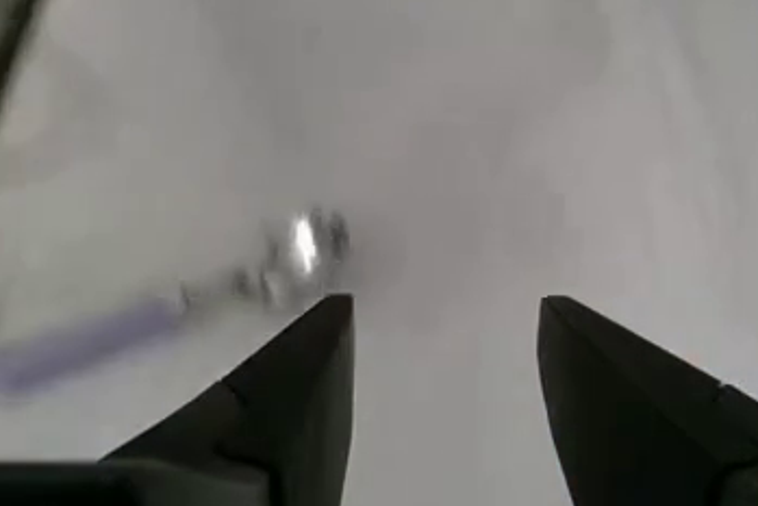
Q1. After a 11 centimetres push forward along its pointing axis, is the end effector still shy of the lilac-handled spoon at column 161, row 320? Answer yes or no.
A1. yes

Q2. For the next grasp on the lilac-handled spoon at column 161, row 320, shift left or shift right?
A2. left

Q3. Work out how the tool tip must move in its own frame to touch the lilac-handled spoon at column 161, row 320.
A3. 10.2 centimetres to the left, 8.8 centimetres down, 15.6 centimetres forward

